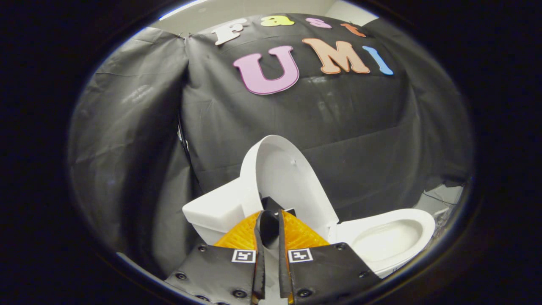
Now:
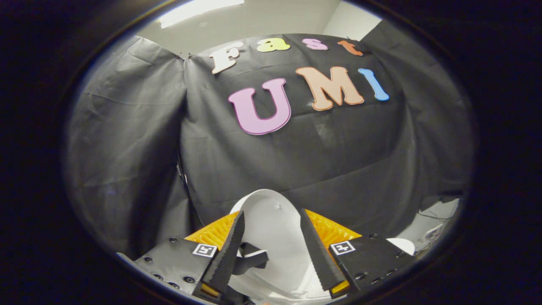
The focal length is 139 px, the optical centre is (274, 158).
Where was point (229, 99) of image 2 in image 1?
[234, 64]
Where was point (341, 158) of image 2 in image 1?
[349, 121]
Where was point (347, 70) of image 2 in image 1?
[351, 45]
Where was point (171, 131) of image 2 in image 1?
[172, 96]
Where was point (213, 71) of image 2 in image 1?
[216, 43]
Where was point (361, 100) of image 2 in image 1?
[367, 70]
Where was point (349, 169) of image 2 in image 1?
[358, 133]
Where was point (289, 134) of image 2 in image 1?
[297, 95]
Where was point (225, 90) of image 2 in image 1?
[229, 58]
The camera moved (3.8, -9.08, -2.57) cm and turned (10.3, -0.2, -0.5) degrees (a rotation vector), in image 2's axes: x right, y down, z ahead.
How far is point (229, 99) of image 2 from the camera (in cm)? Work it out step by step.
In image 1: (234, 64)
Lens distortion: too large to triangulate
Depth: about 63.5 cm
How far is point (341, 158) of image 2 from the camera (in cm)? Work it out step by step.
In image 1: (349, 121)
Lens distortion: too large to triangulate
Depth: about 60.5 cm
